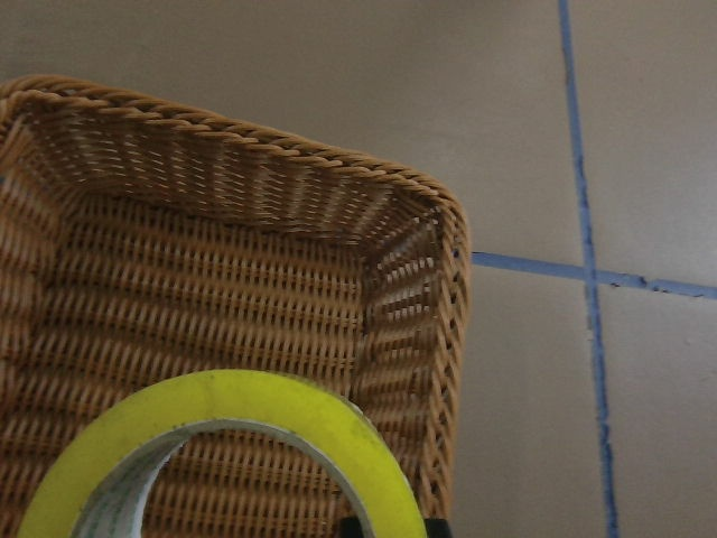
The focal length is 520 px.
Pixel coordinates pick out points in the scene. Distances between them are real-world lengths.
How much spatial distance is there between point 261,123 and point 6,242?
165mm

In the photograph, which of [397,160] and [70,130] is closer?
[70,130]

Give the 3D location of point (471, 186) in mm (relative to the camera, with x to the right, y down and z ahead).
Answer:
(78, -60, 364)

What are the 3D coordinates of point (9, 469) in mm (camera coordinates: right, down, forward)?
(-168, 95, 249)

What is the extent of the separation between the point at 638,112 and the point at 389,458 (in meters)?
0.403

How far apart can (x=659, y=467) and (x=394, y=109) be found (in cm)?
29.8

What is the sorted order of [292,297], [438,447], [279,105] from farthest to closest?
1. [279,105]
2. [292,297]
3. [438,447]

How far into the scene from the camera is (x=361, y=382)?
0.974 feet

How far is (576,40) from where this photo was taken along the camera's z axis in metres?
0.426

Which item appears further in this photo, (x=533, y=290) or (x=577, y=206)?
(x=577, y=206)

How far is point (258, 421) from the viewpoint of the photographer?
0.420ft

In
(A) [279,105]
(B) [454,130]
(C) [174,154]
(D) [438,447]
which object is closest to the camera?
(D) [438,447]

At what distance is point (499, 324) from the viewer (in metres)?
0.341

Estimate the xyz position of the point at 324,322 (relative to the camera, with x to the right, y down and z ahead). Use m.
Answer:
(-0.020, 0.029, 0.304)

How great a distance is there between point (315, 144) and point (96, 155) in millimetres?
113

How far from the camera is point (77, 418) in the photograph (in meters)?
0.261

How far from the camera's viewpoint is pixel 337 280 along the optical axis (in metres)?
0.315

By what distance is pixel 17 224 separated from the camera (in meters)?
0.245

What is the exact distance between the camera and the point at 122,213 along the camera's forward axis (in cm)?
29.5

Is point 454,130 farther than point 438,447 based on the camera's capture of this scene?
Yes

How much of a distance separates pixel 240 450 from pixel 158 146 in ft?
0.535

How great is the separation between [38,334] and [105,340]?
31 millimetres

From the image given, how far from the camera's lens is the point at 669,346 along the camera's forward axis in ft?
1.204
